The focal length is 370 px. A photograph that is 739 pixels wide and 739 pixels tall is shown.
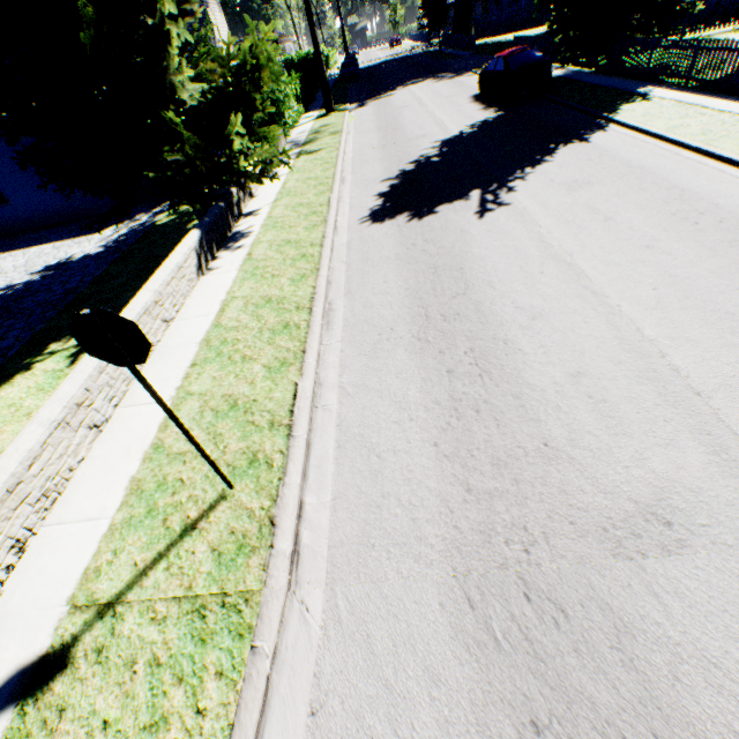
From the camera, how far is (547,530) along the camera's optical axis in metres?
3.26

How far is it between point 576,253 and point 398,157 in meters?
9.14

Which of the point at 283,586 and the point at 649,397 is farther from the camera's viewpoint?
the point at 649,397

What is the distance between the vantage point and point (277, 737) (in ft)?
8.48

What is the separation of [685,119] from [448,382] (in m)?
11.8

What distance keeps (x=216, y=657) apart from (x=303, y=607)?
73 cm

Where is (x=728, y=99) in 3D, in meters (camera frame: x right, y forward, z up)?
(10.50, 10.82, 7.90)

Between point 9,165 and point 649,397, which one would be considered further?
point 9,165

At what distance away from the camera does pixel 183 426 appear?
132 inches

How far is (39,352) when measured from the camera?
293 inches

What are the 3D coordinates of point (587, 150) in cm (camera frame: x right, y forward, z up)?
(599, 1016, 602)

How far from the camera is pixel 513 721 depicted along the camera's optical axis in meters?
2.44

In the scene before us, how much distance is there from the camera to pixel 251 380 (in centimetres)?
538

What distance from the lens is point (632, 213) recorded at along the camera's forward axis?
23.4ft

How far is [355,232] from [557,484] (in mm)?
7339

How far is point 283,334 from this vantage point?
20.0 ft

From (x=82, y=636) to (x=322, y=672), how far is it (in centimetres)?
219

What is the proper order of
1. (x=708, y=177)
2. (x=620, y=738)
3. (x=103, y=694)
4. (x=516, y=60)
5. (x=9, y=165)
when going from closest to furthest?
1. (x=620, y=738)
2. (x=103, y=694)
3. (x=708, y=177)
4. (x=9, y=165)
5. (x=516, y=60)

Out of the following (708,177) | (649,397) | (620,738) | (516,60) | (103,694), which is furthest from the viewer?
(516,60)

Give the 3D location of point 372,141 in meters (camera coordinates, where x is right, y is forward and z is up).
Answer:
(0.12, 15.98, 9.86)

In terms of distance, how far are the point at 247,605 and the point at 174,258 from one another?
271 inches

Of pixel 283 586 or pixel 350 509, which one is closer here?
pixel 283 586

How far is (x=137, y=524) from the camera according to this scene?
13.0 feet
